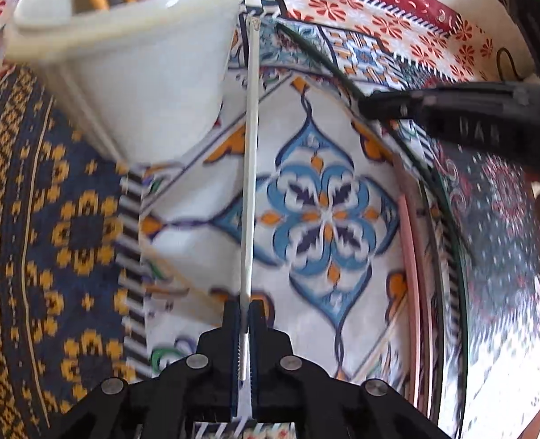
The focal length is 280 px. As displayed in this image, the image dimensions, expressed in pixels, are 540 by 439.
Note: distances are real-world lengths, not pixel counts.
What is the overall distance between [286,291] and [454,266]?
0.454ft

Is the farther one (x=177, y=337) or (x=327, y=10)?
(x=327, y=10)

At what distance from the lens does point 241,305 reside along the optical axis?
12.4 cm

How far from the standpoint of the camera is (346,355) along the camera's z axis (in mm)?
138

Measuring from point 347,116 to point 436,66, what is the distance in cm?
19.8

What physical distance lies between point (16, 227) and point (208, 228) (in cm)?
11.8

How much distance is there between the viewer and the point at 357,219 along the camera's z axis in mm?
160

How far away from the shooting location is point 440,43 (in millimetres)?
277

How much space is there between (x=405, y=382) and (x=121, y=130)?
0.217m

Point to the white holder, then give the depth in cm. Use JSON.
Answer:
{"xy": [138, 64], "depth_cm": 7.1}

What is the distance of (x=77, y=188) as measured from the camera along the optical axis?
0.124 metres

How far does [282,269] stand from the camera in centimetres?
14.1

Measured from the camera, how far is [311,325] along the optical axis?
0.451 ft

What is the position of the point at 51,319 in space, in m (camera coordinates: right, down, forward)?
(-0.115, 0.051, 0.103)

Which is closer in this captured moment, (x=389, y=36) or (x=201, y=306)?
(x=201, y=306)

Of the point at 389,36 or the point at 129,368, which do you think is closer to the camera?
the point at 129,368

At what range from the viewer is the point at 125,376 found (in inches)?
4.22

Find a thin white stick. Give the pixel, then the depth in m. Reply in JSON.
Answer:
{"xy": [251, 184], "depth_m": 0.146}

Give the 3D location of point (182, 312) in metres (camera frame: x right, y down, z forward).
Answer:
(-0.042, 0.045, 0.123)
